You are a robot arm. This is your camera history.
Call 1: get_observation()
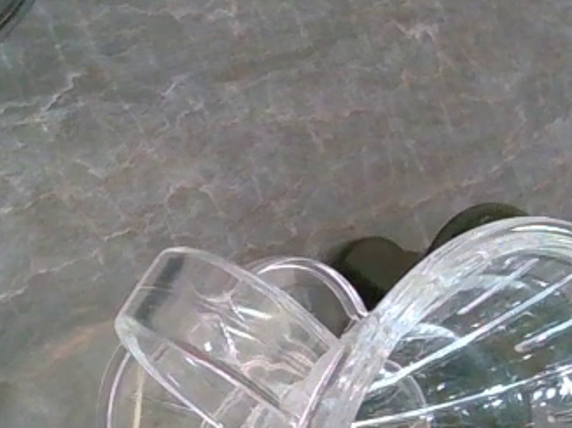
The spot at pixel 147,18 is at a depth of thirty-one centimetres.
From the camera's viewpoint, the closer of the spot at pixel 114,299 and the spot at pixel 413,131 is the spot at pixel 114,299.
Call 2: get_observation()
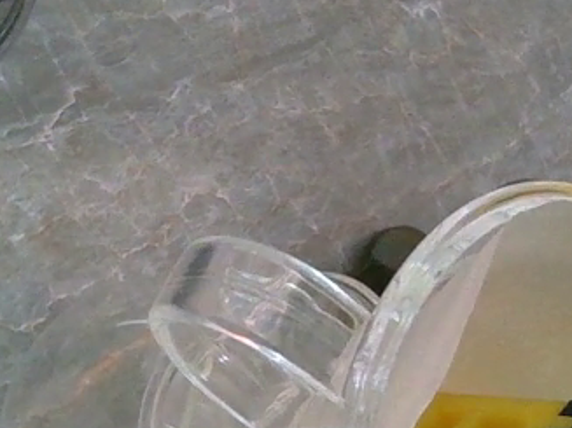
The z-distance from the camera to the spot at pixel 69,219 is twenty-six centimetres.
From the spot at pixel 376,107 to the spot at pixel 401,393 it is twenty-eight centimetres.
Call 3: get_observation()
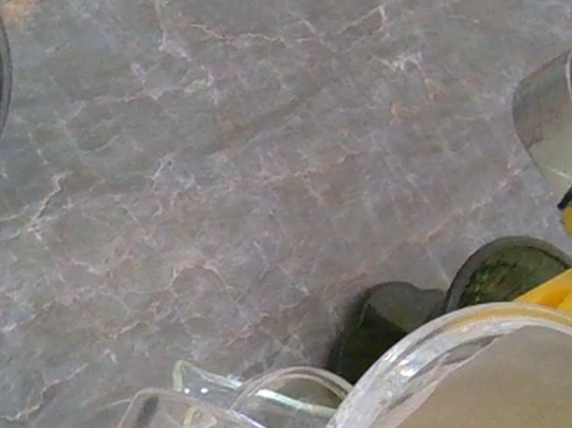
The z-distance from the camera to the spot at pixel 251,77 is thirty-four centimetres.
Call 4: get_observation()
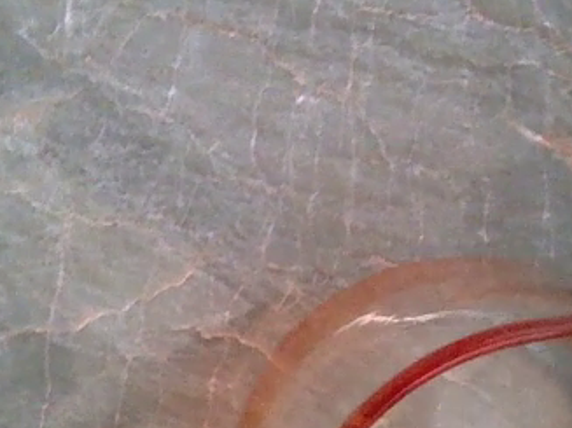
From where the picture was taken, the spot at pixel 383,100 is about twenty centimetres away.
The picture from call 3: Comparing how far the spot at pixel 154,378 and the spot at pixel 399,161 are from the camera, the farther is the spot at pixel 399,161.
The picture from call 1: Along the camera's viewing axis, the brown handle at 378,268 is thirty-three centimetres out.
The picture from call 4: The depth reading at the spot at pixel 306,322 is seventeen centimetres.
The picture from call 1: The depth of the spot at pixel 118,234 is twenty-eight centimetres.
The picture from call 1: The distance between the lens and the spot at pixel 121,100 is twenty-nine centimetres.
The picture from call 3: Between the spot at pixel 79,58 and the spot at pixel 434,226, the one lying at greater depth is the spot at pixel 434,226.
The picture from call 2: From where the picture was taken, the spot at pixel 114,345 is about twenty-five centimetres away.
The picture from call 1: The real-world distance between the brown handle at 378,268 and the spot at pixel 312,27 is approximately thirteen centimetres.
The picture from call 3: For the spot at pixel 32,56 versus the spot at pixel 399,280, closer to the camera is the spot at pixel 32,56.
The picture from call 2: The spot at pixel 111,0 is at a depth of twenty-nine centimetres.
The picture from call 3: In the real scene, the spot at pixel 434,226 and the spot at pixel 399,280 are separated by four centimetres, point to point.
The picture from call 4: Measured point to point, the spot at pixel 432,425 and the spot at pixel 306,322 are five centimetres apart.
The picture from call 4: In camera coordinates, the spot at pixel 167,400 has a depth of sixteen centimetres.
